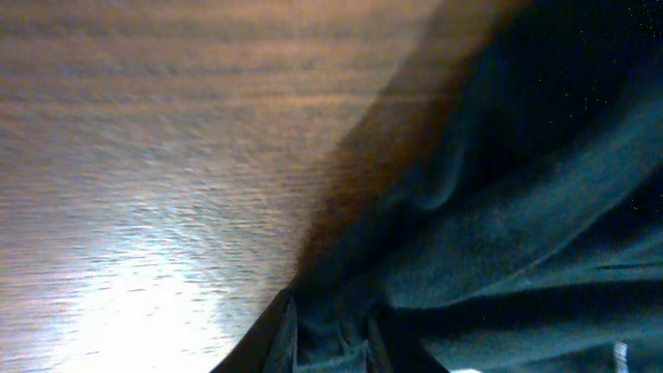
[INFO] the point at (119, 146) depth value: 8.5 centimeters
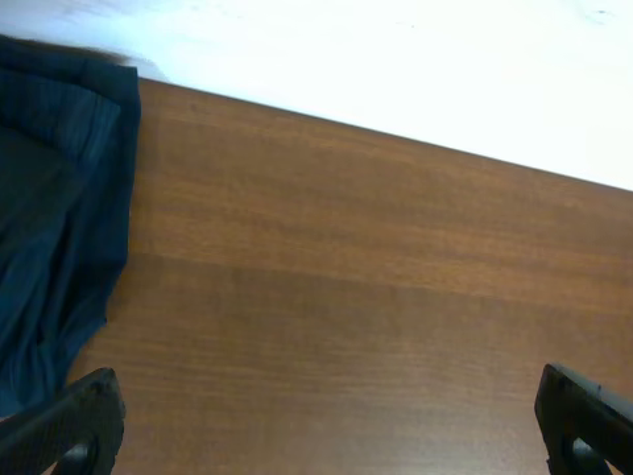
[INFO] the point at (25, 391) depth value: 28.7 centimeters
